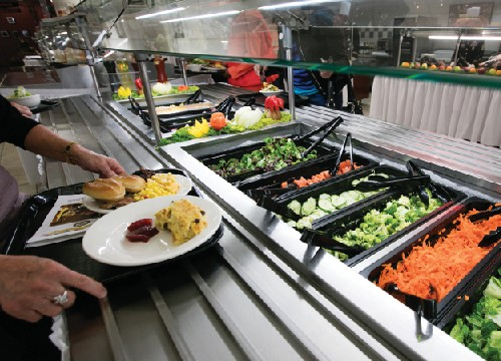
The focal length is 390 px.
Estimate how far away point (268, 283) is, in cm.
66.8
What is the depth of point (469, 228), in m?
0.80
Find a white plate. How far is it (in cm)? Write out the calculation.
Pixel: (156, 247)
Edges: (82, 246), (220, 218)
Apparent span = √((220 - 82)² + (246 - 218)²) = 141 px
Actual span ≈ 26.0 cm
Depth = focal length × actual span / apparent span = 390 × 26.0 / 141 = 71.9 cm
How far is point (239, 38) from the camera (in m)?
0.77
